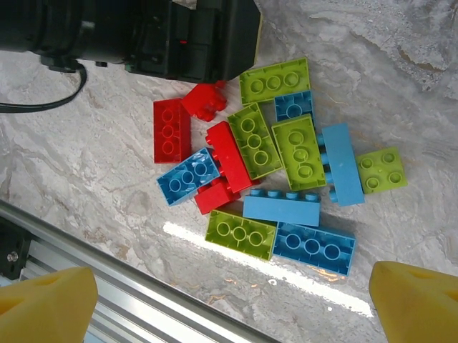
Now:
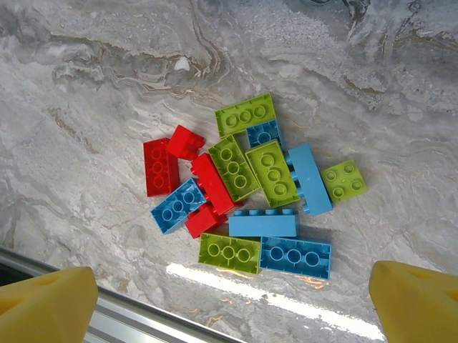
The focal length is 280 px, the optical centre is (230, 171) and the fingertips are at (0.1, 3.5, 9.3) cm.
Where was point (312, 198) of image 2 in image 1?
[343, 187]
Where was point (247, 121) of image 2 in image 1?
[275, 89]
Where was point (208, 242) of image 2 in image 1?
[217, 219]
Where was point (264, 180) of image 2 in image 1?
[288, 159]
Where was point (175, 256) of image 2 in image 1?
[180, 228]
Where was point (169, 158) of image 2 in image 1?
[182, 123]
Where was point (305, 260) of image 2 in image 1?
[323, 252]
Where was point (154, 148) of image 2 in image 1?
[166, 109]
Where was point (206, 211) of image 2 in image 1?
[219, 187]
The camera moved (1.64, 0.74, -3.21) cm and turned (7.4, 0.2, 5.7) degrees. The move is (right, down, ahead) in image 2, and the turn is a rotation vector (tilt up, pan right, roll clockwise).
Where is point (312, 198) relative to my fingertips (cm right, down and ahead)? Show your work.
In image 1: (343, 187)
Lens distortion: small
With the camera's turn undone = (343, 187) rotated by (-7.4, -0.2, -5.7) degrees = (346, 212)
Disparity in x = 346 - 312 = 34 px
Pixels from centre = 346 - 230 = 116 px
Depth = (focal length × move right - pixels from centre × move ahead) / disparity = (280 × 1.64 - 116 × (-3.21)) / 34 = (459.2 - (-372.36)) / 34 = 831.56 / 34 = 24.5 cm
Right of the camera = (x - centre x) × depth / focal length = (312 - 230) × 24.5 / 280 = 7.2 cm
Down from the camera = (y - centre y) × depth / focal length = (198 - 171) × 24.5 / 280 = 2.4 cm
From the fingertips = (right, down, depth) - fingertips = (7.2, 2.4, 24.5) - (0.1, 3.5, 9.3) = (7.1, -1.1, 15.2) cm
Between the fingers? no
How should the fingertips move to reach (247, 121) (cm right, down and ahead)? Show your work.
In image 1: (275, 89)
Lens distortion: small
With the camera's turn undone = (275, 89) rotated by (-7.4, -0.2, -5.7) degrees = (266, 123)
Disparity in x = 266 - 247 = 19 px
Pixels from centre = 266 - 230 = 36 px
Depth = (focal length × move right - pixels from centre × move ahead) / disparity = (280 × 1.64 - 36 × (-3.21)) / 19 = (459.2 - (-115.56)) / 19 = 574.76 / 19 = 30.3 cm
Right of the camera = (x - centre x) × depth / focal length = (247 - 230) × 30.3 / 280 = 1.8 cm
Down from the camera = (y - centre y) × depth / focal length = (121 - 171) × 30.3 / 280 = -5.4 cm
From the fingertips = (right, down, depth) - fingertips = (1.8, -5.4, 30.3) - (0.1, 3.5, 9.3) = (1.7, -8.9, 21.0) cm
Between the fingers? no
